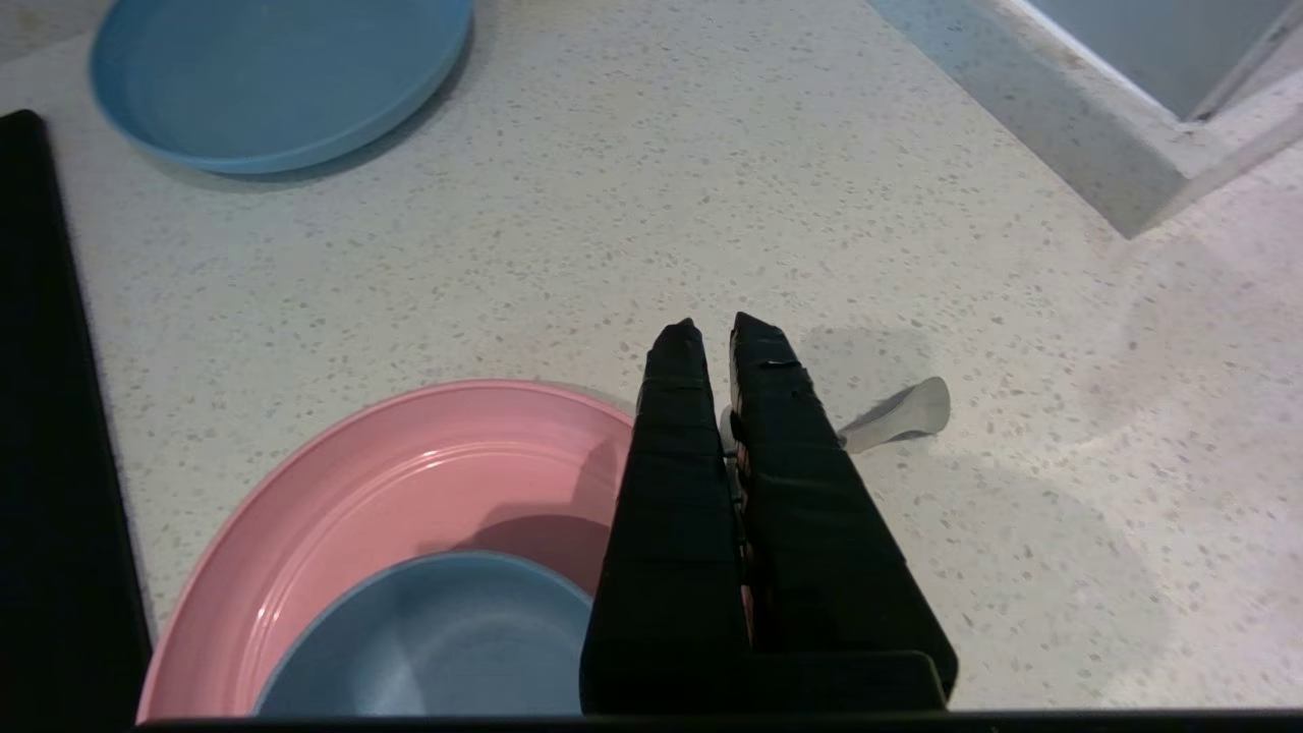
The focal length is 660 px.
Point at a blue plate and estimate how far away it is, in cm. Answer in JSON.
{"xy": [274, 82], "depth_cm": 35.9}
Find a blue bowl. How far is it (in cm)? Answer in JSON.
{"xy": [439, 641], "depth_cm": 22.4}
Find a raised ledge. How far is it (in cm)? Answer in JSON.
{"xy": [1069, 131], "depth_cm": 29.1}
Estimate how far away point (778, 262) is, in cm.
29.7
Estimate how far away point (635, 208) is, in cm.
31.6
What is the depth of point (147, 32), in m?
0.367
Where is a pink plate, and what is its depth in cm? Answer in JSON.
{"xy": [407, 468], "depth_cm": 25.3}
